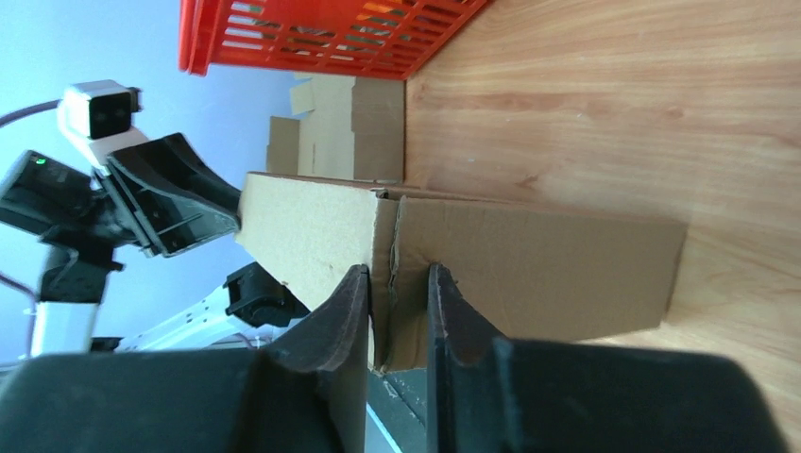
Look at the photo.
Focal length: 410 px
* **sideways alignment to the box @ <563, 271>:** Right by 7.8 centimeters.
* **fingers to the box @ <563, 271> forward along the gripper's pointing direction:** 1.4 centimeters.
